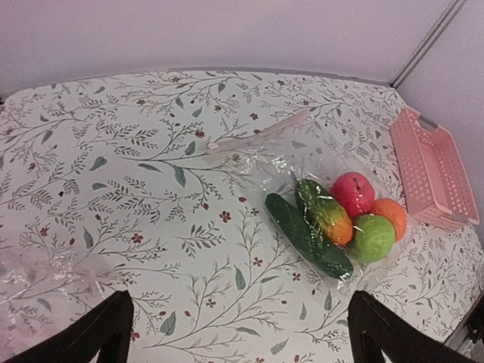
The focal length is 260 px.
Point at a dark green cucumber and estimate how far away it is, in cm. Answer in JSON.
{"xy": [314, 247], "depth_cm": 32.6}
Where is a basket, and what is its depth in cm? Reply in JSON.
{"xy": [427, 187], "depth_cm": 42.4}
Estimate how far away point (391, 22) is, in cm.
53.9
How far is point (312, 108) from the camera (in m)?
0.55
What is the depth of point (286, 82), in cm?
56.9
